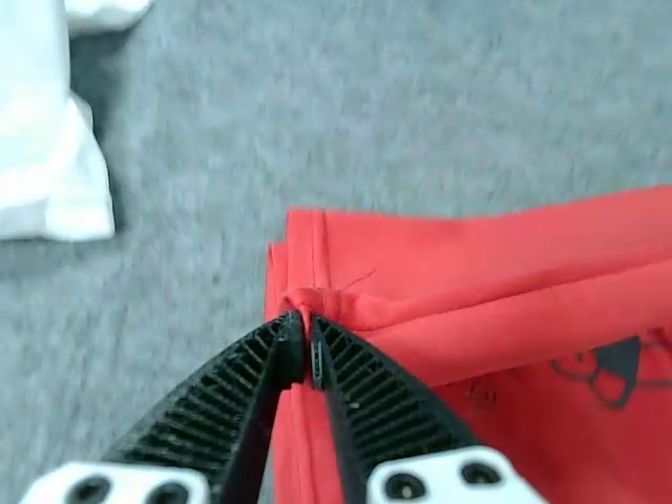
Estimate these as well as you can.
Pixel <292, 365> is how far from the camera? -> ~12.1 cm.
Estimate the camera's range to pixel <660, 95>. -> ~29.0 cm.
What's the depth to pixel <490, 107>? -> ~27.9 cm.
How much is the distance from pixel <660, 95> to pixel <385, 125>? -> ~17.2 cm.
what depth is pixel <660, 175> at -> ~26.7 cm.
